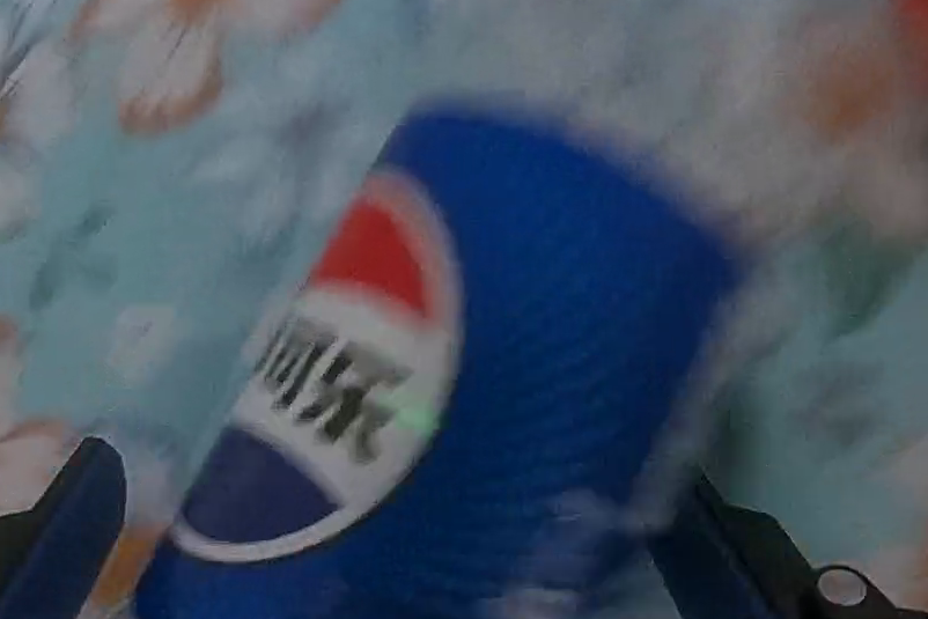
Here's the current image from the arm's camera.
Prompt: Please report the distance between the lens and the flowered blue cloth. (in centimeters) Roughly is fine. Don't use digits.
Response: Sixteen centimetres.

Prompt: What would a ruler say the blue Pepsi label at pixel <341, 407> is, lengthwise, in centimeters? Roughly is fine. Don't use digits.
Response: Four centimetres.

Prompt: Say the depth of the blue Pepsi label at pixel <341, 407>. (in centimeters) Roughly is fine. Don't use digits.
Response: Seven centimetres.

